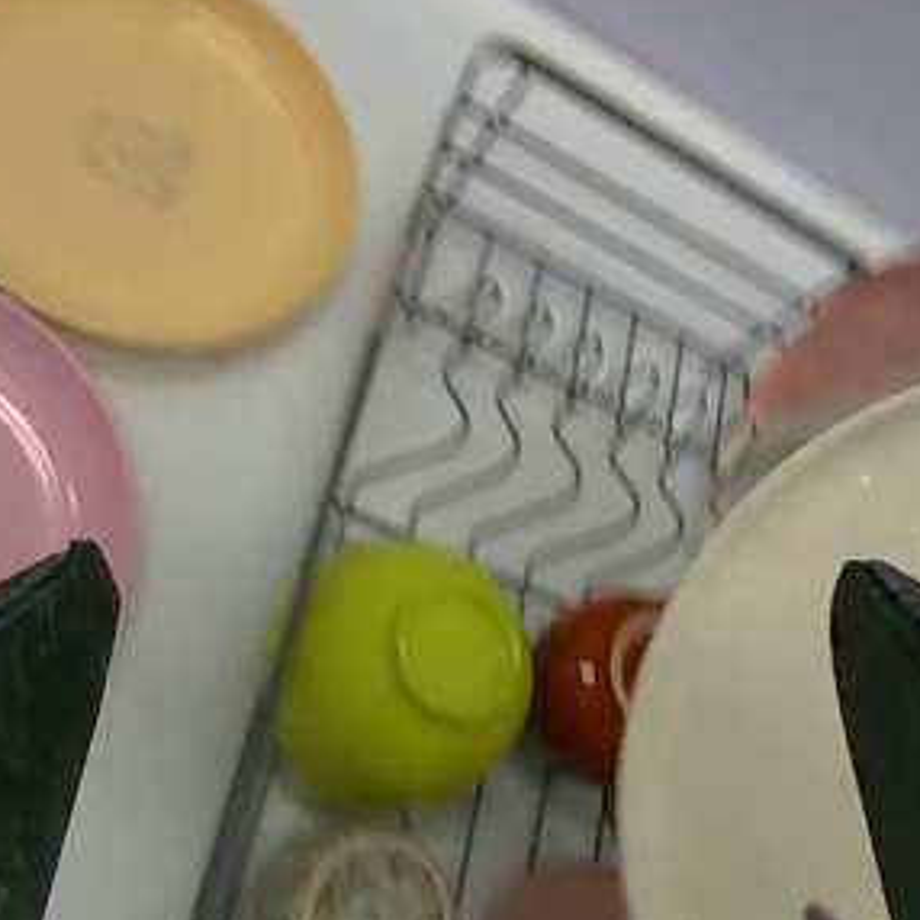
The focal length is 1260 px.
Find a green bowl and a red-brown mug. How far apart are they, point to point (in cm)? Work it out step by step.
Green bowl: pixel (403, 673), depth ≈ 45.5 cm
Red-brown mug: pixel (599, 680), depth ≈ 50.3 cm
Offset in the image plane ≈ 7.5 cm
Depth offset = 50.3 - 45.5 = 4.8 cm
Total distance = sqrt(offset in the image plane^2 + depth offset^2) = sqrt(7.5^2 + 4.8^2) = 8.9 cm
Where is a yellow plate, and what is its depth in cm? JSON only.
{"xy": [127, 136], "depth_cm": 55.8}
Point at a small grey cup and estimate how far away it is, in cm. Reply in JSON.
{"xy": [358, 915], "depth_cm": 43.4}
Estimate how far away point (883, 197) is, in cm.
81.7
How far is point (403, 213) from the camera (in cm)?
62.8
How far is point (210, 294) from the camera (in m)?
0.551
